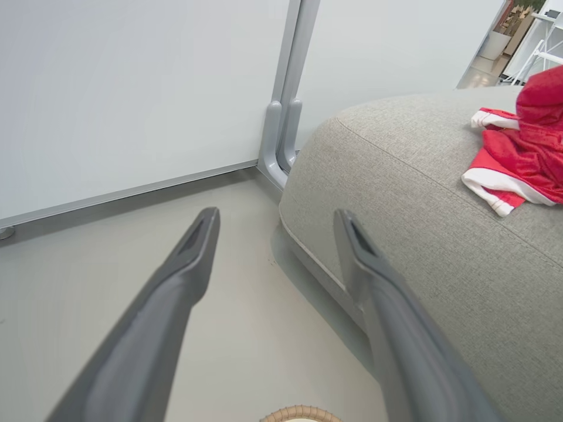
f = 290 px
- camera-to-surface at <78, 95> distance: 0.455 meters.
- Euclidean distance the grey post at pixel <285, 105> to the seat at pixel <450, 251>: 0.549 meters.
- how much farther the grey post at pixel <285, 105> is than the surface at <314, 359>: 0.237 meters.
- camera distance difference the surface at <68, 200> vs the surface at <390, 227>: 0.167 meters.
